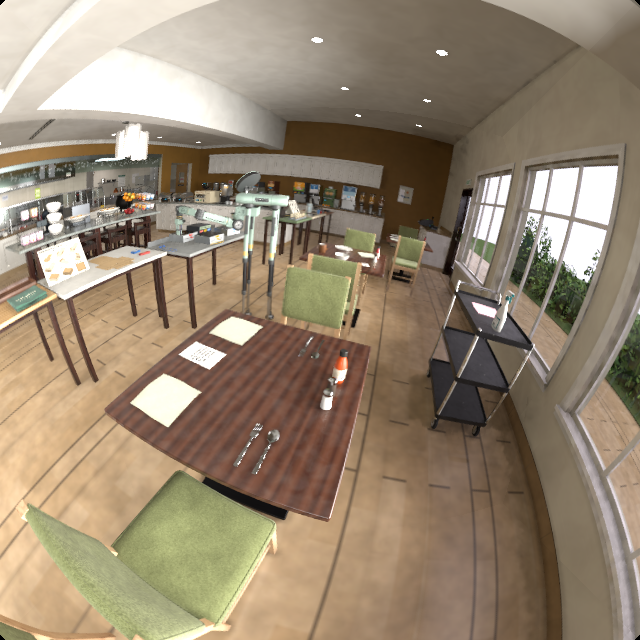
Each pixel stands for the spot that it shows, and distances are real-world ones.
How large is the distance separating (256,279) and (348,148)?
589.9cm

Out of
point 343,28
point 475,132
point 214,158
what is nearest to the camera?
point 343,28

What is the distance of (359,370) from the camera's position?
1.157 m

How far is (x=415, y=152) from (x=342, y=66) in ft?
15.016

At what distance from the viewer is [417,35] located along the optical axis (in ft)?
5.524

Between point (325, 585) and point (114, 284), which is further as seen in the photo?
point (114, 284)

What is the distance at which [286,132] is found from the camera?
7286mm

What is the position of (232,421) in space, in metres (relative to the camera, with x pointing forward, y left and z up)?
(0.816, 0.288, -0.334)

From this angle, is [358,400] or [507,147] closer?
[358,400]

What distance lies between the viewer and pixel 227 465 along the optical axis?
66.8cm

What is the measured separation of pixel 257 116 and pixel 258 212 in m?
5.506

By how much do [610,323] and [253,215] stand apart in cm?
282.6

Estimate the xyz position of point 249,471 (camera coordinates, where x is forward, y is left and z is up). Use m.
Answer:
(0.666, 0.199, -0.429)

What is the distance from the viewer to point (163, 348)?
2.206 meters

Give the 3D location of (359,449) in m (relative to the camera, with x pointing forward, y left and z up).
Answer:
(1.611, -0.257, -0.842)

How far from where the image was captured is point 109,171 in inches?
320.28

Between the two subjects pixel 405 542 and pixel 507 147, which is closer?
pixel 405 542

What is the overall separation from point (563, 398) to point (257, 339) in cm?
204.4

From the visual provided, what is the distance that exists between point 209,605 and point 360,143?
9133 millimetres

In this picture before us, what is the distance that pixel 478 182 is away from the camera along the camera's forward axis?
160.37 inches

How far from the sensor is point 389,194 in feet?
24.430

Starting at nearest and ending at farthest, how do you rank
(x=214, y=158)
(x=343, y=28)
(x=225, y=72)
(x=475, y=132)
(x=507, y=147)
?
(x=343, y=28) → (x=507, y=147) → (x=225, y=72) → (x=475, y=132) → (x=214, y=158)

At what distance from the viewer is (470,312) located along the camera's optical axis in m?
1.685
